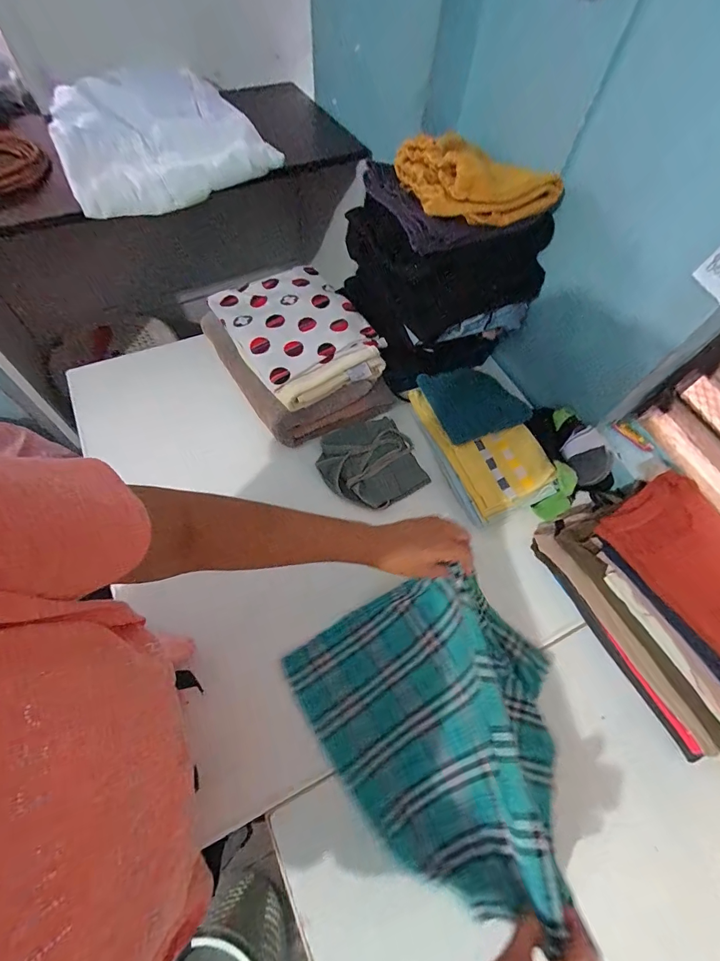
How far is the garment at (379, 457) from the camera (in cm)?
69.9
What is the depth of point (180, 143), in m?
0.58
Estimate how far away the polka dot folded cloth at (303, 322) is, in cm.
69.8
